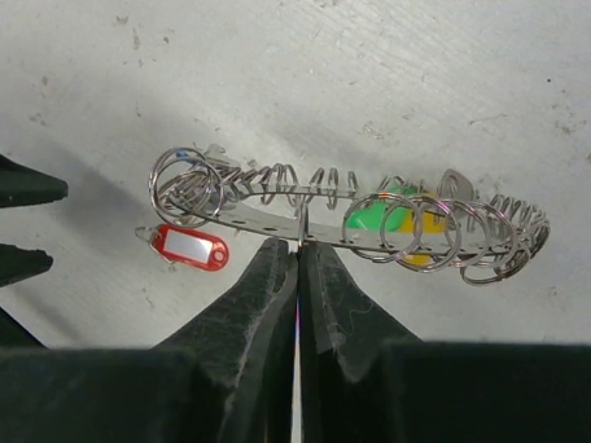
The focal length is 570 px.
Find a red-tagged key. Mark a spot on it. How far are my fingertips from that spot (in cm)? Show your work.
Where the fingertips would meet: at (296, 249), depth ≈ 14.9 cm
Red-tagged key: at (188, 246), depth ≈ 35.7 cm
Ahead = object depth − fingertip depth = 35.7 − 14.9 = 20.8 cm
Right of the fingertips ≈ -7.3 cm
Down from the fingertips ≈ 2.4 cm
Distance = √(ahead² + right² + down²) = √(20.8² + (-7.3)² + 2.4²) = 22.2 cm
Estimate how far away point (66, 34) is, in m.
0.365
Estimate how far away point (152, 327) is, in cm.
36.9
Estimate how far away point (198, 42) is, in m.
0.346
